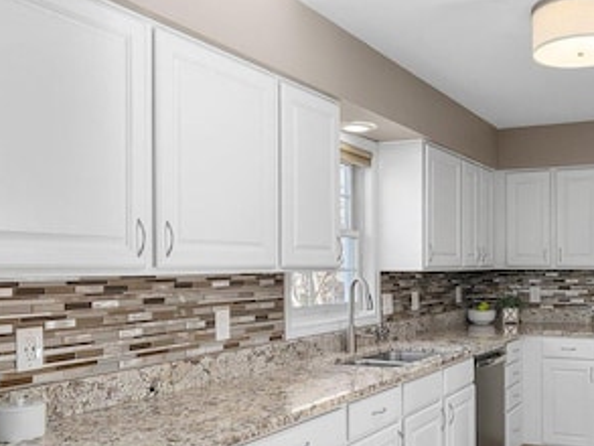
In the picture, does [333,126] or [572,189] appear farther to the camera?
[572,189]

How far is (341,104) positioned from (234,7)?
2.69 ft

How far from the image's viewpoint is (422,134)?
12.3 feet

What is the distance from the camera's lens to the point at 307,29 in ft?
9.04

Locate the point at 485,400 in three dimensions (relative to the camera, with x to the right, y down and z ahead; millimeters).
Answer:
(1100, 1044, 3601)

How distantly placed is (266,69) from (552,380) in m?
3.02

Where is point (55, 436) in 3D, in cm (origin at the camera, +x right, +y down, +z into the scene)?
(-63, 58, 188)

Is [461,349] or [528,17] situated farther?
[461,349]

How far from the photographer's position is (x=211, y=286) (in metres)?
2.74

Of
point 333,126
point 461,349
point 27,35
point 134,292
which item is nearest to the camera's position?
point 27,35

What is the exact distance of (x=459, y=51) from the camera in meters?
3.22

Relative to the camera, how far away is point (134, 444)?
1.76 meters

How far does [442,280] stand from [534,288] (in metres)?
0.90

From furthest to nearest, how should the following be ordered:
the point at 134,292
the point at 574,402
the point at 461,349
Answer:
the point at 574,402, the point at 461,349, the point at 134,292

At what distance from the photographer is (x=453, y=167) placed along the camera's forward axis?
420cm

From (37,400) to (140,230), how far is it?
56 cm

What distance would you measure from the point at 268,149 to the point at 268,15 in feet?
1.65

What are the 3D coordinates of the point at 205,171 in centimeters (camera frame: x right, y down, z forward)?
(-28, -17, 226)

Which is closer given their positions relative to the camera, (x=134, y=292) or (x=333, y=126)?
(x=134, y=292)

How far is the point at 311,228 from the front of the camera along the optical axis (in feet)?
9.01

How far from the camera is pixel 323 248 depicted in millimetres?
2810

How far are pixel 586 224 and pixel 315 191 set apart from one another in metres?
2.74

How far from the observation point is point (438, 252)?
3945 mm
